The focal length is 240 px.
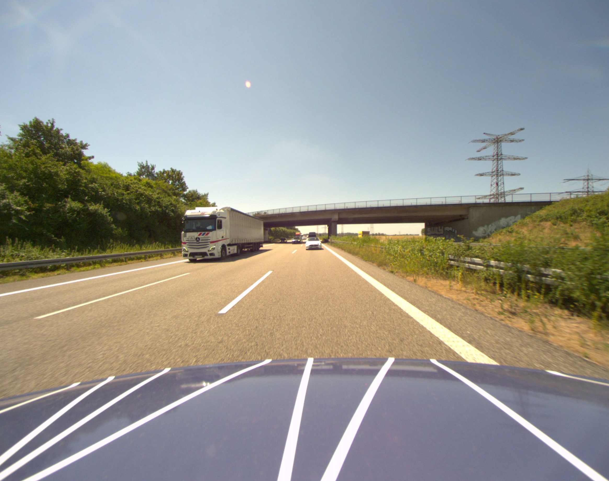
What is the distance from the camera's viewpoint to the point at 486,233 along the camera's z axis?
37350 mm

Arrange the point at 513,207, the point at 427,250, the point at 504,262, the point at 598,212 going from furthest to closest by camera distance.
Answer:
the point at 513,207 → the point at 598,212 → the point at 427,250 → the point at 504,262

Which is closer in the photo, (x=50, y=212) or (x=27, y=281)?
(x=27, y=281)

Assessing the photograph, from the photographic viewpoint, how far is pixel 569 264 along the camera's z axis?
4055 millimetres

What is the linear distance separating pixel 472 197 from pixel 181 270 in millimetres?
43084

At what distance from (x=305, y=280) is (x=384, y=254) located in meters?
6.76

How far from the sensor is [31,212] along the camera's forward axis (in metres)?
15.5

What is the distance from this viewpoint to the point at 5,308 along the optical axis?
6475mm

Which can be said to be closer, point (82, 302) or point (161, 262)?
point (82, 302)

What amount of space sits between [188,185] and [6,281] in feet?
121

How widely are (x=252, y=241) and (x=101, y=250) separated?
12.4 m

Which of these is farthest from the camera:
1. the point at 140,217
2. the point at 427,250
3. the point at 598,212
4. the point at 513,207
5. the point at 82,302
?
the point at 513,207

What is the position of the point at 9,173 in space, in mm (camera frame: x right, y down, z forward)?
(-18560, -4180, 15509)

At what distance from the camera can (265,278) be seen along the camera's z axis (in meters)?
9.74

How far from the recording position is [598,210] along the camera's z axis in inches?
1110

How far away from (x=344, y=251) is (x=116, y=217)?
21.6 meters

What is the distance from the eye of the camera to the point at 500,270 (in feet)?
18.0

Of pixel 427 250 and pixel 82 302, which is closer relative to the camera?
pixel 82 302

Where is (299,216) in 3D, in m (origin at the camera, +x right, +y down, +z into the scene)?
(-1.03, -5.77, 57.54)

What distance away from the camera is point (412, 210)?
43.4 metres

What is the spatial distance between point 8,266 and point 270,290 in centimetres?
1197

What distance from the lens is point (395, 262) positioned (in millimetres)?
11525

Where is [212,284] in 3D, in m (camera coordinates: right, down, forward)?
(-3.31, 1.60, 8.70)
